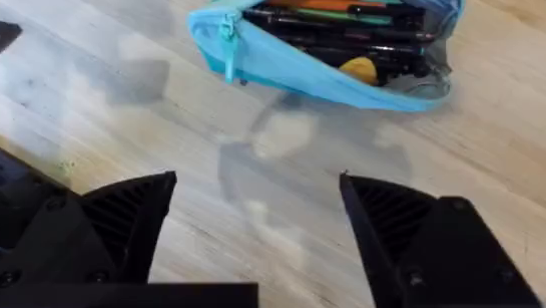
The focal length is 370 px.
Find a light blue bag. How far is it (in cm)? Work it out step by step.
Position in the image: (245, 53)
Endpoints: (196, 42), (444, 42)
Size in pixels = 444 - 196 = 248 px
Actual size ≈ 21.9 cm
Depth = focal length · actual size / size in pixels = 370 · 21.9 / 248 = 32.7 cm
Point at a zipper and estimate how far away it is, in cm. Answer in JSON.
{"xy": [227, 32], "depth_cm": 28.6}
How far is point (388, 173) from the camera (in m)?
0.37
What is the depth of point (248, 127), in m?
0.39
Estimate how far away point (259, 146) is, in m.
0.39
